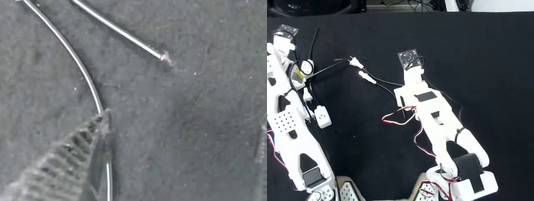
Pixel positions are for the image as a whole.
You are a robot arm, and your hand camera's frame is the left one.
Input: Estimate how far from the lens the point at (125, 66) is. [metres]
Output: roughly 0.164 m
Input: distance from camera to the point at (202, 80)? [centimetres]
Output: roughly 16.1 cm
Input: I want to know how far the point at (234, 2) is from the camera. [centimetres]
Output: roughly 16.1 cm
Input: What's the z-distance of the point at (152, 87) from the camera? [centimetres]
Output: roughly 16.3 cm
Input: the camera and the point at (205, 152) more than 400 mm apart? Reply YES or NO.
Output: NO
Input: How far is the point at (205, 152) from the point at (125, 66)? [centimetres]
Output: roughly 5.6 cm
